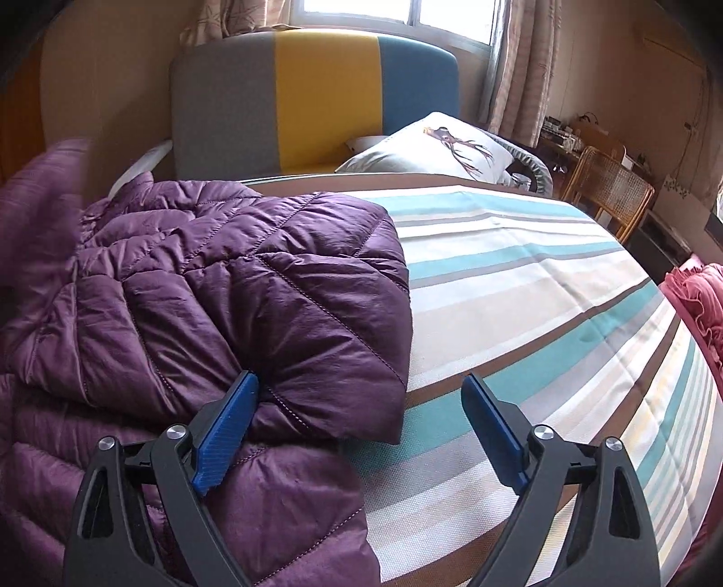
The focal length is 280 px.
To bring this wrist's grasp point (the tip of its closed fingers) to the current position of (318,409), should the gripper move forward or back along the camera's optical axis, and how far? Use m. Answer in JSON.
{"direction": "back", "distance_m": 0.032}

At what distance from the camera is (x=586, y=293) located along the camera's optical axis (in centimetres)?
20.7

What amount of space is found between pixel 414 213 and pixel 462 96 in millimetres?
1317

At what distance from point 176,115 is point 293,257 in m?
0.940

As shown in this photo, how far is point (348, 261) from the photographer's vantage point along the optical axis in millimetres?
134

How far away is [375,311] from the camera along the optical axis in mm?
118

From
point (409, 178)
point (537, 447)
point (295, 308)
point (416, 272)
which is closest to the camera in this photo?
point (537, 447)

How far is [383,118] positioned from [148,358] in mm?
1036

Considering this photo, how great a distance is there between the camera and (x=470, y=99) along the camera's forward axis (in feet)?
3.516

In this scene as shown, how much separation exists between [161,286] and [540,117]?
162.4cm

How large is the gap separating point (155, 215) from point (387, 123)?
92.9 centimetres

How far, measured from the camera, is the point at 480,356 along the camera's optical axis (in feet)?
0.495

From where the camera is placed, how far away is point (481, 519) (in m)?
0.087

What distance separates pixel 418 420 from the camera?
0.401 feet

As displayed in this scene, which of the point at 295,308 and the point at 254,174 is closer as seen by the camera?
the point at 295,308

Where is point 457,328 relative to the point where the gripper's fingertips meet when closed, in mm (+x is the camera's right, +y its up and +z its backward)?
(58, 19, -36)

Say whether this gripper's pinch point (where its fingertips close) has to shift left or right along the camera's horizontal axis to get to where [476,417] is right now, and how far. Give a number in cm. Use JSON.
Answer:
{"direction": "right", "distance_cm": 4.4}

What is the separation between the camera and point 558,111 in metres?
1.169

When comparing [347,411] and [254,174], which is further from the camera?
[254,174]

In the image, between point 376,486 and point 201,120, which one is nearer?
point 376,486

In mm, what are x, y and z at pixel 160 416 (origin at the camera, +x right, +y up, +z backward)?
(-85, -49, -87)

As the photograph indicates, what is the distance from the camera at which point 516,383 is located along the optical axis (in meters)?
0.139

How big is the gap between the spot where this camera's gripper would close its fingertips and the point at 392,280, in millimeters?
49

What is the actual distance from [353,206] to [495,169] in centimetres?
68.4

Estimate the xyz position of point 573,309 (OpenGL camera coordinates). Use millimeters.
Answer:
(182, -8, -189)

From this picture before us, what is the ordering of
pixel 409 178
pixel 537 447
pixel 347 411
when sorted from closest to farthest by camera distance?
pixel 537 447, pixel 347 411, pixel 409 178

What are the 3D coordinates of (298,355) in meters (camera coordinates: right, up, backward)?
(-0.025, -0.022, -0.108)
